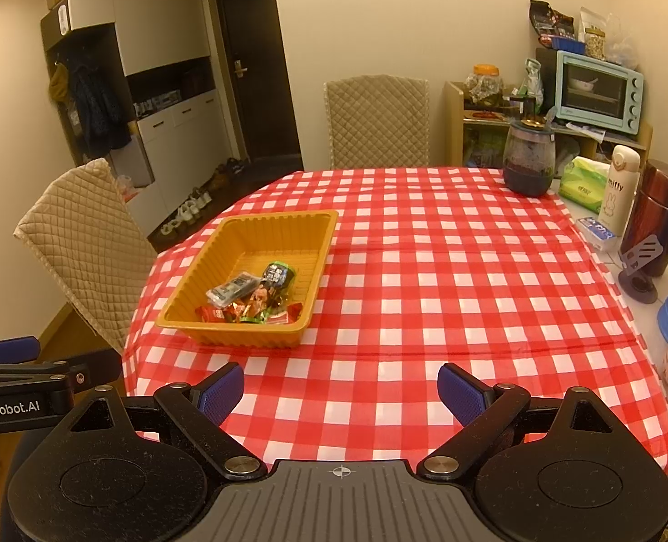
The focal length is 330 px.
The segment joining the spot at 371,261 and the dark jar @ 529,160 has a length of 44 cm.
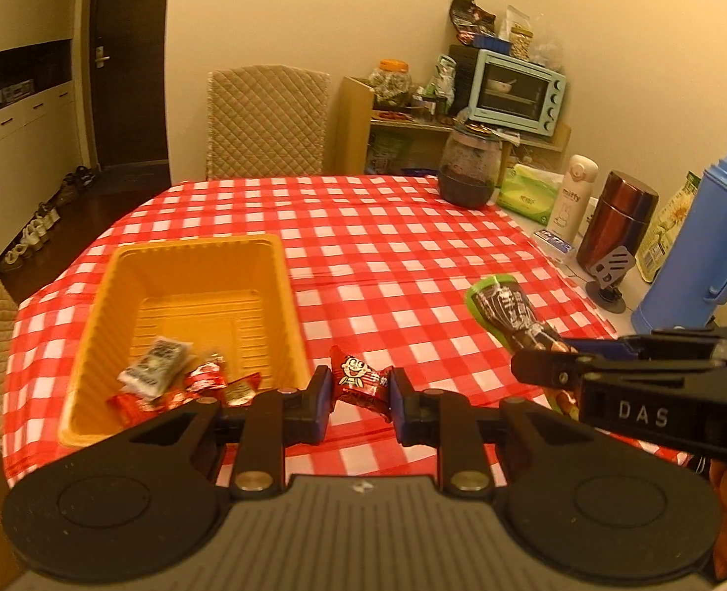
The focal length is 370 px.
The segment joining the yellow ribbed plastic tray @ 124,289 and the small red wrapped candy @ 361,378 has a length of 36 cm.
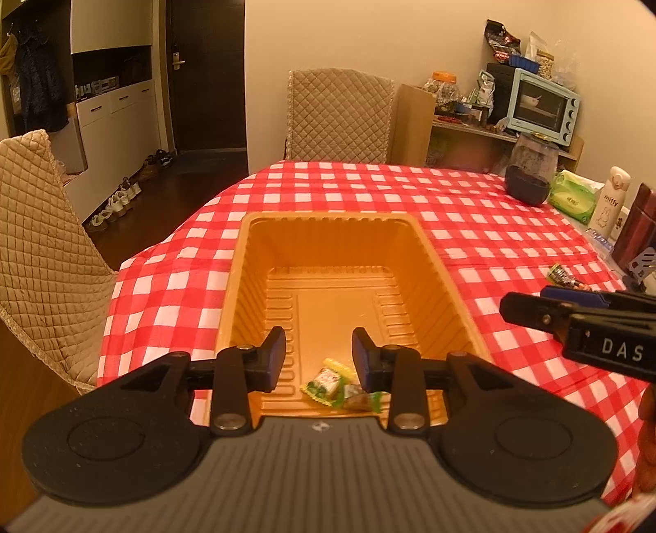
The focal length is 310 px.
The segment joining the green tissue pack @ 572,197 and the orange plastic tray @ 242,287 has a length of 82 cm.
